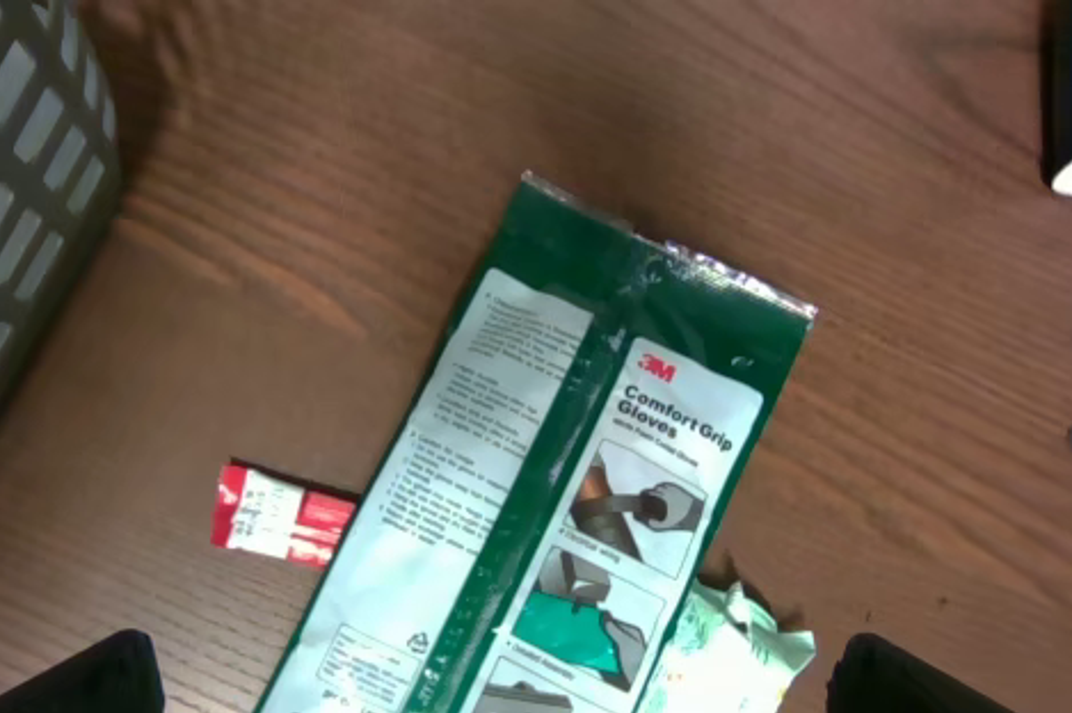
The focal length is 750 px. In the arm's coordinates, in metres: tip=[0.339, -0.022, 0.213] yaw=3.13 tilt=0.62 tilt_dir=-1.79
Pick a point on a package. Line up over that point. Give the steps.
Package: at (446, 709)
Where the gripper would land: (411, 575)
Error right in the image ≈ 0.014 m
Error up in the image ≈ -0.050 m
Image right, in the arm's axes = (cos(yaw), sin(yaw)) = (cos(3.13), sin(3.13)) = (-1.000, 0.012)
Image up, in the arm's axes = (-sin(yaw), cos(yaw)) = (-0.012, -1.000)
Move = error right · image right + error up · image up = 0.014 · (-1.000, 0.012) + (-0.050) · (-0.012, -1.000) = (-0.013, 0.050) m
Target = tip + move = (0.339, -0.022) + (-0.013, 0.050) = (0.326, 0.028) m
Length of the move = √((-0.013)² + 0.050²) = 0.052 m
Lined up to begin with (within 0.02 m)? 0.052 ≥ 0.02, so no
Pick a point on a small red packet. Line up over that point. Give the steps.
Small red packet: at (284, 515)
Where the gripper would land: (411, 575)
Error right in the image ≈ -0.052 m
Error up in the image ≈ 0.023 m
Image right, in the arm's axes = (cos(yaw), sin(yaw)) = (cos(3.13), sin(3.13)) = (-1.000, 0.012)
Image up, in the arm's axes = (-sin(yaw), cos(yaw)) = (-0.012, -1.000)
Move = error right · image right + error up · image up = -0.052 · (-1.000, 0.012) + 0.023 · (-0.012, -1.000) = (0.052, -0.024) m
Target = tip + move = (0.339, -0.022) + (0.052, -0.024) = (0.391, -0.046) m
Length of the move = √(0.052² + (-0.024)²) = 0.057 m
Lined up to begin with (within 0.02 m)? 0.057 ≥ 0.02, so no
